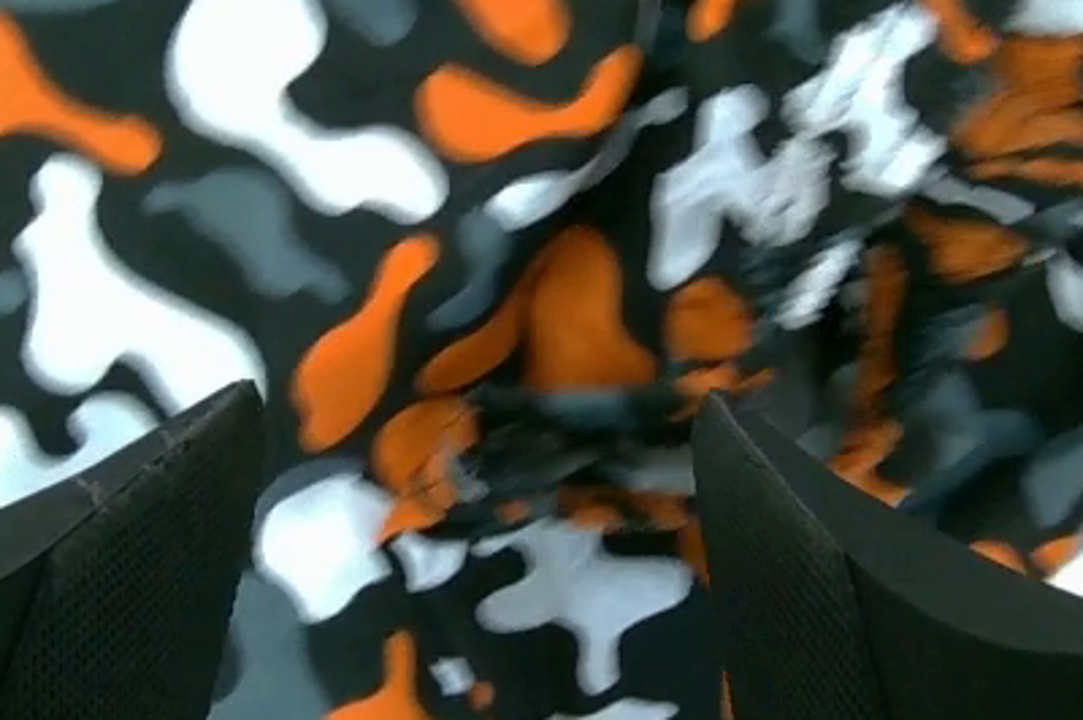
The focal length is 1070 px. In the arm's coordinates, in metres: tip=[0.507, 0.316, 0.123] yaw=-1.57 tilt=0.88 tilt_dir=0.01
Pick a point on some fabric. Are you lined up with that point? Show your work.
Fabric: pixel (867, 77)
Where the gripper would land if lowered vertically: (488, 381)
Offset right in the image ≈ 0.070 m
Offset up in the image ≈ 0.056 m
Image right, in the arm's axes = (cos(yaw), sin(yaw)) = (cos(-1.57), sin(-1.57)) = (0.001, -1.000)
Image up, in the arm's axes = (-sin(yaw), cos(yaw)) = (1.000, 0.001)
Move = offset right × image right + offset up × image up = 0.070 × (0.001, -1.000) + 0.056 × (1.000, 0.001) = (0.056, -0.070) m
New position = tip + move = (0.507, 0.316) + (0.056, -0.070) = (0.563, 0.246) m
Length of the move = √(0.056² + (-0.070)²) = 0.090 m
Lined up (within 0.02 m)? 0.090 ≥ 0.02, so no
